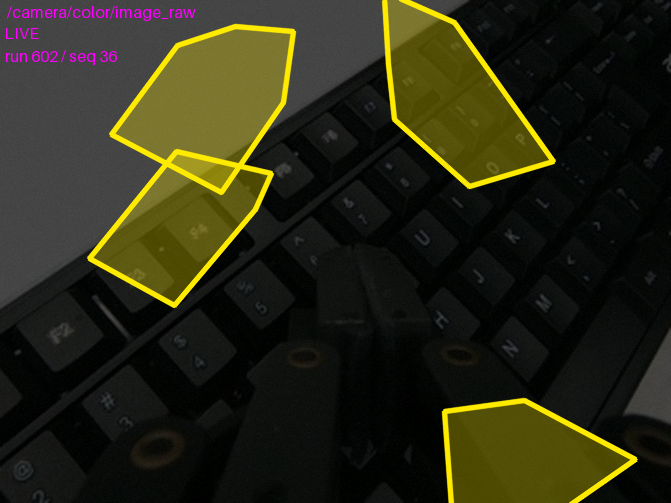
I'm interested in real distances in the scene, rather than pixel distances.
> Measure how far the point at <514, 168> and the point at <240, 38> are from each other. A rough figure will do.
around 4 inches
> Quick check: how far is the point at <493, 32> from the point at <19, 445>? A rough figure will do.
around 8 inches
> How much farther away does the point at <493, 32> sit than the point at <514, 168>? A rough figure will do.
around 1 inch
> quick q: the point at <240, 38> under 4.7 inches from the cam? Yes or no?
no
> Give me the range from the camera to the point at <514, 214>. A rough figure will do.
around 6 inches
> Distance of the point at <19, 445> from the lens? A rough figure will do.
around 4 inches
